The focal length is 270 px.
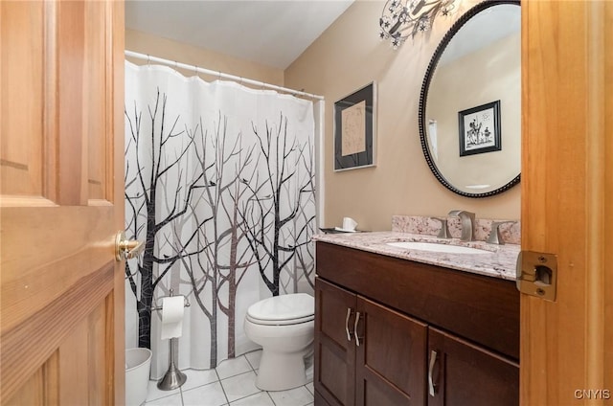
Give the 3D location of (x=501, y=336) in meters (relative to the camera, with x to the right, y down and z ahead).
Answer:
(0.47, 0.32, 0.64)

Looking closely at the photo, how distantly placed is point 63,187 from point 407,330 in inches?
37.1

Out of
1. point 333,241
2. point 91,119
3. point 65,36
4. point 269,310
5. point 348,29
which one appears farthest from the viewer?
point 348,29

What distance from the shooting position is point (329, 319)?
1.25 metres

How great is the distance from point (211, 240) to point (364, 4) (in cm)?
183

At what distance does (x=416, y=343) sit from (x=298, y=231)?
1.30 metres

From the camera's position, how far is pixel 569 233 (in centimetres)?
34

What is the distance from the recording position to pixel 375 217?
1.65 meters

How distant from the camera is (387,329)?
0.94 metres

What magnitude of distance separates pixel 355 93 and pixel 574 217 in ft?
5.35

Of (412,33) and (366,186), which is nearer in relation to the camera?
(412,33)

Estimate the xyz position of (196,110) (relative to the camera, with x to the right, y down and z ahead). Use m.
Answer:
(-0.70, -0.59, 1.70)

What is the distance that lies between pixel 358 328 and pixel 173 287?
3.92ft

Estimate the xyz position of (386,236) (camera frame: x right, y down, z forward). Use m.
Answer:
(0.41, 0.17, 1.36)

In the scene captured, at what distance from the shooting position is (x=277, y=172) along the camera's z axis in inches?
76.1

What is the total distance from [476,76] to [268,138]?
1266 mm

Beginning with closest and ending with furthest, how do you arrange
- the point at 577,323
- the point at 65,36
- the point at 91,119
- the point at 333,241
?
the point at 577,323 → the point at 65,36 → the point at 91,119 → the point at 333,241

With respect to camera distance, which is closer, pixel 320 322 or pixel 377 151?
pixel 320 322

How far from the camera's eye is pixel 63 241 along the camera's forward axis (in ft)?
1.21

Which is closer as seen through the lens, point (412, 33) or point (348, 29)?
point (412, 33)

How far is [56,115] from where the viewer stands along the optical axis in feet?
1.27

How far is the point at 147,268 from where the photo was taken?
1.60 m

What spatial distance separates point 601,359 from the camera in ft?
1.06
